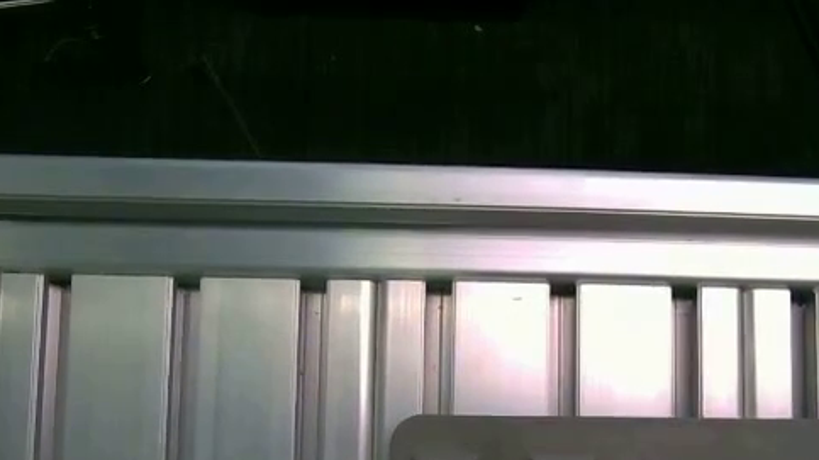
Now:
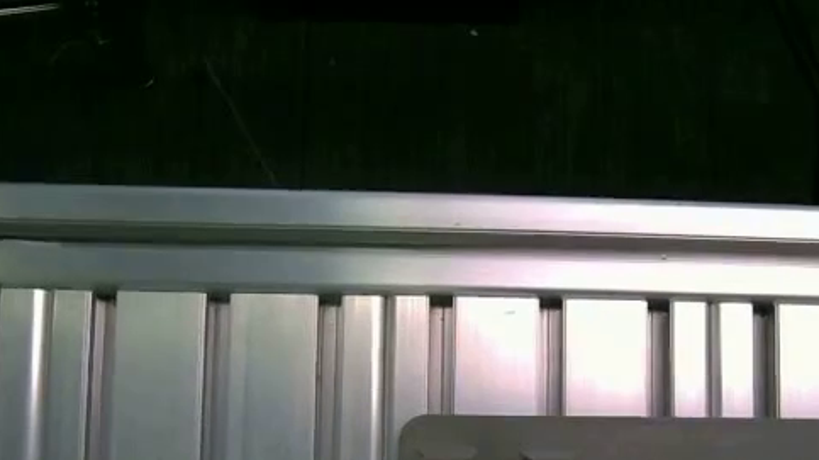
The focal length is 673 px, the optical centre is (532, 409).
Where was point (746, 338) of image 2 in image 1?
[784, 329]
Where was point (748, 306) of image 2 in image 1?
[785, 293]
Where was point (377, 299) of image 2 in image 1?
[367, 284]
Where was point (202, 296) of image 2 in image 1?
[169, 280]
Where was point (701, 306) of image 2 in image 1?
[732, 293]
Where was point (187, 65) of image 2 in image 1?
[186, 62]
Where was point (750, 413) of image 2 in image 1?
[788, 413]
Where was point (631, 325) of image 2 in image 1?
[653, 313]
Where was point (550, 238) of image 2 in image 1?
[562, 216]
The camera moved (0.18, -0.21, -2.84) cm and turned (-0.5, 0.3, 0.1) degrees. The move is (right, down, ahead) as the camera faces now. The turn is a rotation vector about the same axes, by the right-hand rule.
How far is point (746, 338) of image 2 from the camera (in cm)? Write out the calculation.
Match in image 1: (784, 329)
Lens distortion: small
With the camera's turn undone = (784, 329) rotated by (0.5, -0.3, -0.1) degrees = (780, 323)
Disparity in x = 780 - 746 = 34 px
Pixels from centre = 780 - 532 = 248 px
Depth = (focal length * move right - pixels from centre * move ahead) / disparity = (673 * 0.18 - 248 * (-2.84)) / 34 = (121.14 - (-704.32)) / 34 = 825.46 / 34 = 24.3 cm
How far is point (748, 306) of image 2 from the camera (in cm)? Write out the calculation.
Match in image 1: (785, 293)
Lens distortion: small
With the camera's turn undone = (785, 293) rotated by (0.5, -0.3, -0.1) degrees = (781, 287)
Disparity in x = 781 - 748 = 33 px
Pixels from centre = 781 - 532 = 249 px
Depth = (focal length * move right - pixels from centre * move ahead) / disparity = (673 * 0.18 - 249 * (-2.84)) / 33 = (121.14 - (-707.16)) / 33 = 828.3 / 33 = 25.1 cm
